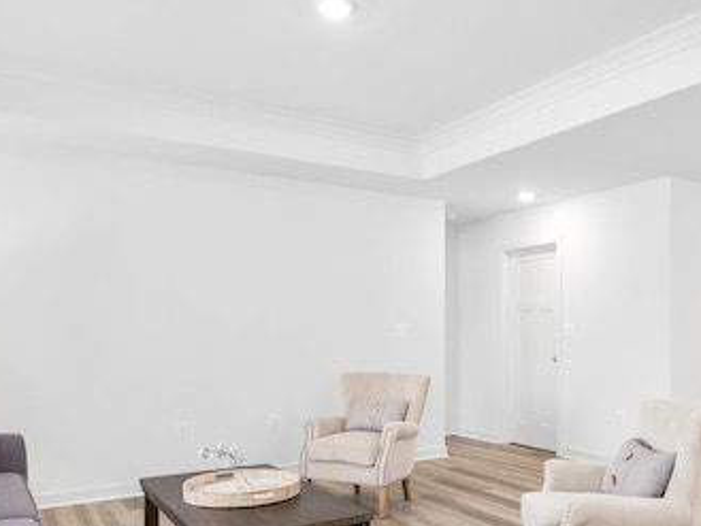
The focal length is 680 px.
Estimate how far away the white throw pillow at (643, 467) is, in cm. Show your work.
Edges: (608, 463), (668, 484)
Physical size ≈ 25.0 cm
Size in pixels = √((668 - 608)² + (484 - 463)²) = 64 px
Depth = focal length · physical size / size in pixels = 680 · 25.0 / 64 = 265.6 cm
